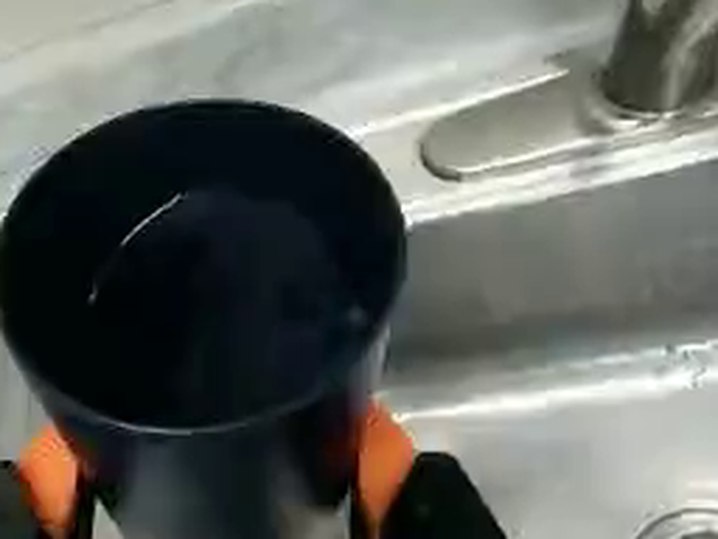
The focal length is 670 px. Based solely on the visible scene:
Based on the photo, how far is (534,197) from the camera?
0.435 metres

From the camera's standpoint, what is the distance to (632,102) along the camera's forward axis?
1.395ft

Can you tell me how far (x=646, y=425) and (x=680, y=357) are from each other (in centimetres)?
5.6

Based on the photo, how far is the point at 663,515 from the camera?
0.527 m

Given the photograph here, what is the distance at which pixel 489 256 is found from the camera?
18.63 inches

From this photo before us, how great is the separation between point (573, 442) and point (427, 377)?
0.116 metres

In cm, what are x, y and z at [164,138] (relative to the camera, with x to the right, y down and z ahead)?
(-3.7, -2.5, 12.4)

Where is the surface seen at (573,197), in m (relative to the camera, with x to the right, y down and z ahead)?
(0.122, -0.041, 0.437)

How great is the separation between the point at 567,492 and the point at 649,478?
56 mm

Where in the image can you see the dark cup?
[220,366]

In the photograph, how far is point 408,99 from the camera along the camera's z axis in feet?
1.617

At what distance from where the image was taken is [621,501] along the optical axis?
534 millimetres

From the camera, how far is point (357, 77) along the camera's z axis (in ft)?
1.631

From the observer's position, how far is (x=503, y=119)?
45.7cm
